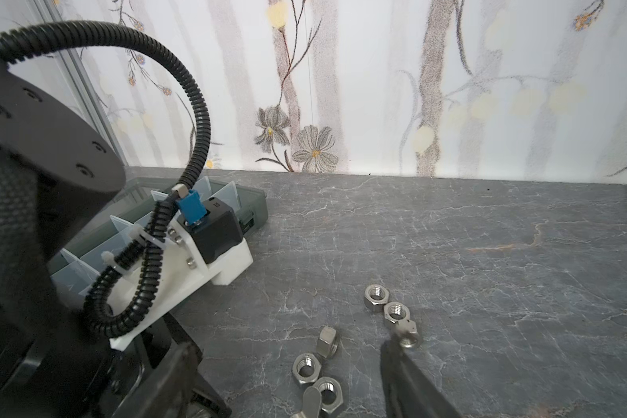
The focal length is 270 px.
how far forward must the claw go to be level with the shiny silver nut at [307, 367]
9.7 centimeters
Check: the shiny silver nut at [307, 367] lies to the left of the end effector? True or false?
false
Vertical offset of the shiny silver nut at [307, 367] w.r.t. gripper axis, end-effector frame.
down by 14.5 centimeters
